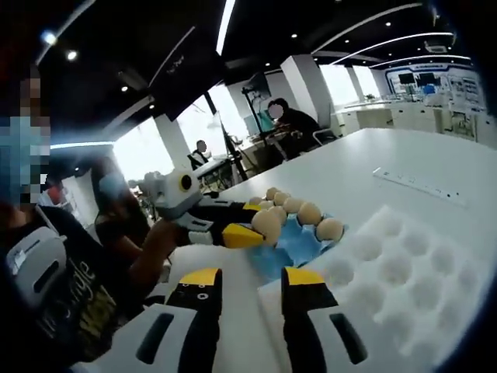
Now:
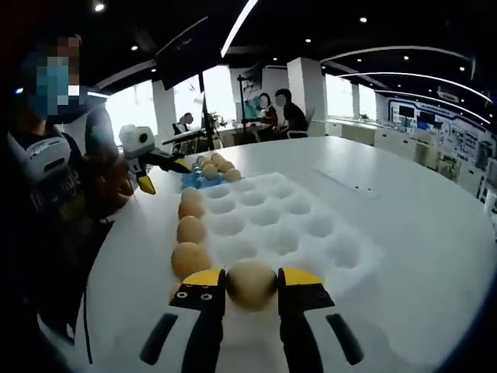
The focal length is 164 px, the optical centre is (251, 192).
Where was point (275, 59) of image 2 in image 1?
[267, 64]
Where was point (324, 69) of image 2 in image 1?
[317, 61]
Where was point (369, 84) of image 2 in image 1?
[362, 62]
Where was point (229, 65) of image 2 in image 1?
[225, 83]
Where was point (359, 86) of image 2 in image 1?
[354, 67]
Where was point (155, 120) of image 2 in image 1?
[168, 155]
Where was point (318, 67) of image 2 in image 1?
[311, 60]
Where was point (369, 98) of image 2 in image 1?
[366, 76]
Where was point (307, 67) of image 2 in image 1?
[301, 63]
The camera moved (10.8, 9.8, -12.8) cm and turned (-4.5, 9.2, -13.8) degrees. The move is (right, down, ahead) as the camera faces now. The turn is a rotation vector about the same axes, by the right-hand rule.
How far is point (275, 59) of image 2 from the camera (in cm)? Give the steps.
Same point in image 1: (267, 64)
Lens distortion: too large to triangulate
Depth ≈ 357.3 cm
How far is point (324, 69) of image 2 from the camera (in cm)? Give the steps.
Same point in image 1: (317, 61)
Lens distortion: too large to triangulate
Depth ≈ 400.4 cm
